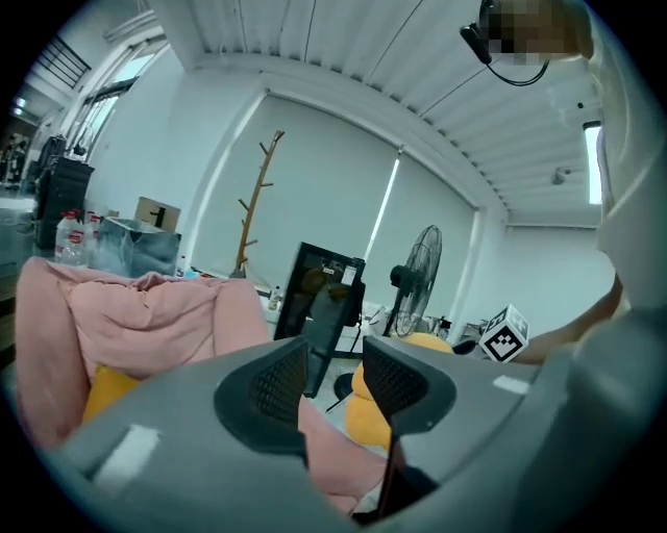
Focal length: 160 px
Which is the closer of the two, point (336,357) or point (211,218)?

Point (211,218).

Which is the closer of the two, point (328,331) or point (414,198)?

Point (328,331).

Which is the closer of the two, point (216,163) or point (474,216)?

Point (216,163).

